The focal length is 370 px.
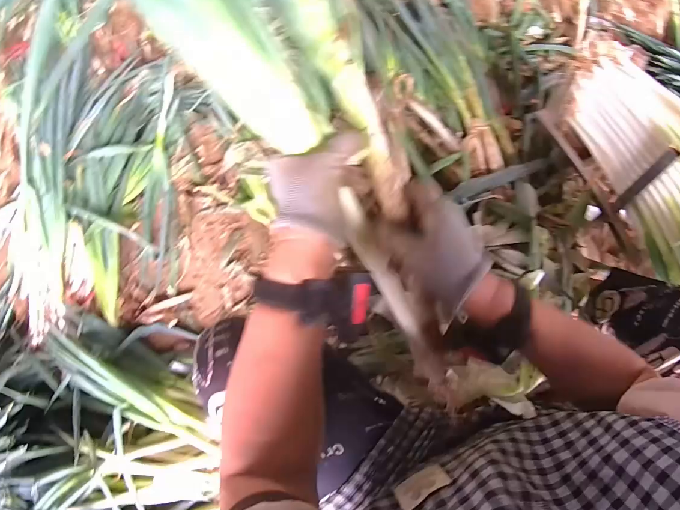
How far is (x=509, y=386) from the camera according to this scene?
41.3 centimetres

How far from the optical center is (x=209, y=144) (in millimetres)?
1017

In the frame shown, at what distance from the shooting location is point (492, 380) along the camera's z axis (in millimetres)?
426

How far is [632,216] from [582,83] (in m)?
0.29

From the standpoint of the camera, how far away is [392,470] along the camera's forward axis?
35.5 cm

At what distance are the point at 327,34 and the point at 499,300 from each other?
0.32m

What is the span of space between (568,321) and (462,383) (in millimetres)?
185

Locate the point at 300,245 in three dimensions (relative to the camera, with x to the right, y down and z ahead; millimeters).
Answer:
(-31, -8, 288)

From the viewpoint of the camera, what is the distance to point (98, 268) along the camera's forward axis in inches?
34.01

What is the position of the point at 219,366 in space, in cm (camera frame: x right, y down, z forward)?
(-11.6, 10.6, 33.2)

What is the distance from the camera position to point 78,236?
0.86m

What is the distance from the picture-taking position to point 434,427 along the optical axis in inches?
15.53

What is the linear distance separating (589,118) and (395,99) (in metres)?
0.44

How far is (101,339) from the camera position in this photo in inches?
31.73

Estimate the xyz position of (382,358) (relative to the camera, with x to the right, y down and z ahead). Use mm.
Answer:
(76, 186, 643)

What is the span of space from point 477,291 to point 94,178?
1066 mm

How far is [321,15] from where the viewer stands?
34.8cm
